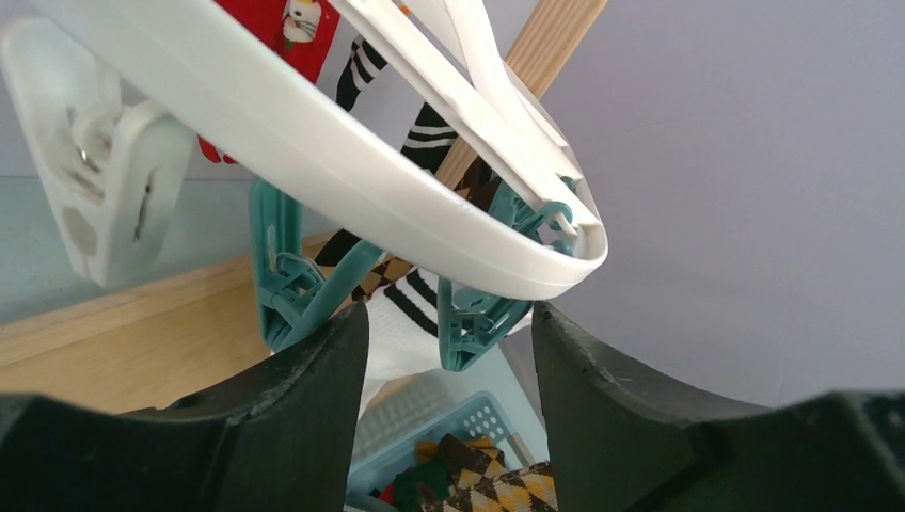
The left/right displacement of the teal clip at [300, 298] relative to the tool tip is 4.6 centimetres to the left.
Looking through the camera, the teal clip at [300, 298] is about 14.0 centimetres away.
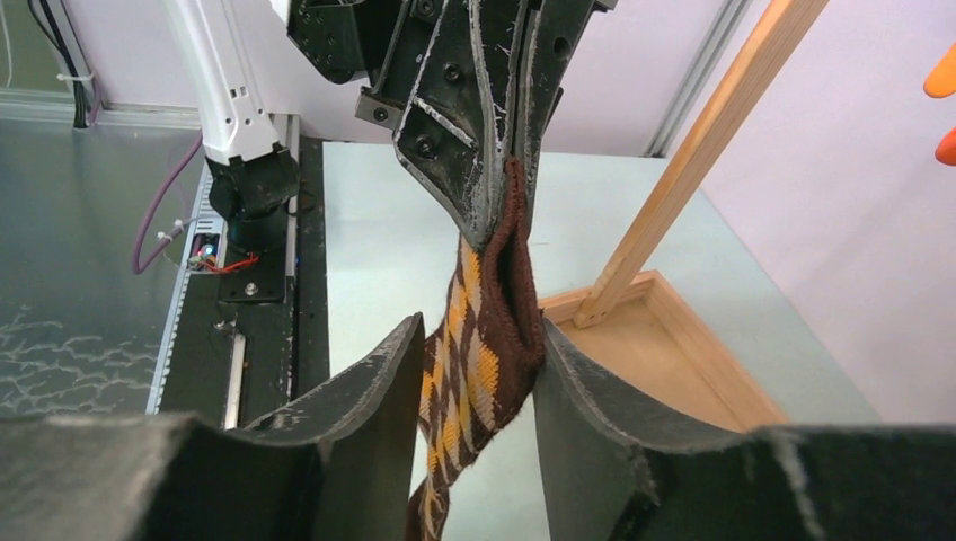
The left/right displacement of the argyle sock relative to the tool tip is 0.3 centimetres to the right.
Looking through the camera, the argyle sock is about 14.2 centimetres away.
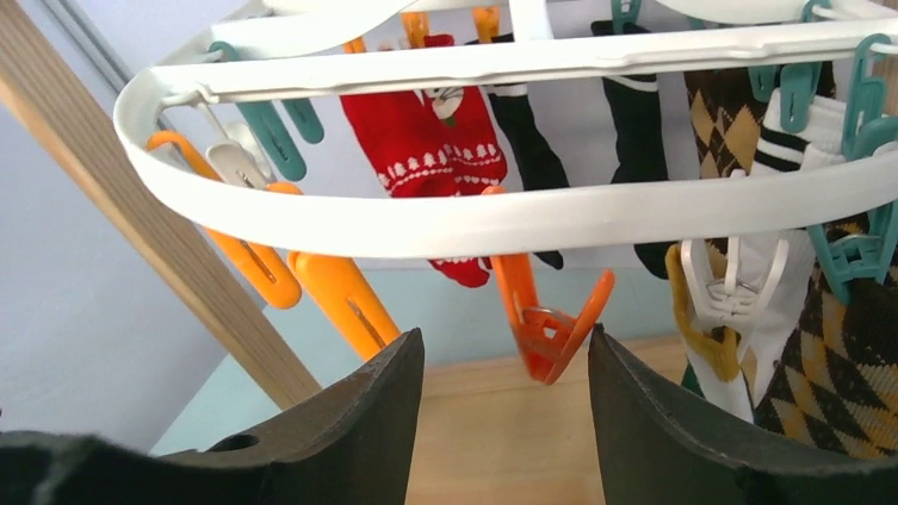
The left/right displacement of the sock at [886, 356] relative to the tool tip is 13.7 centimetres to the right.
Looking through the camera, the sock at [886, 356] is about 18.2 centimetres away.
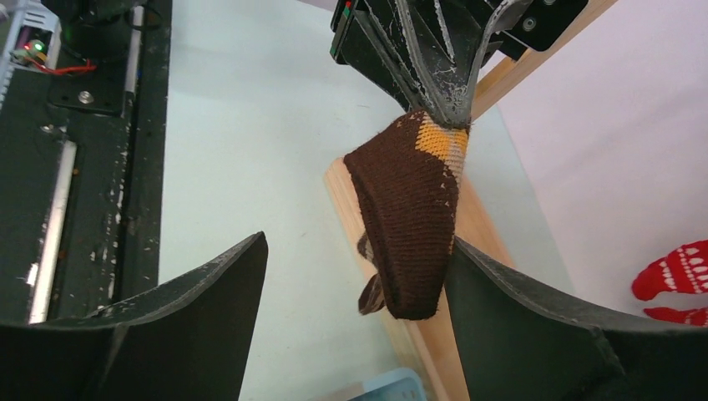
The left/right displacement of the argyle sock at [404, 166] relative to the tool tip is 1.8 centimetres to the right.
Looking through the camera, the argyle sock at [404, 166] is about 12.5 centimetres away.
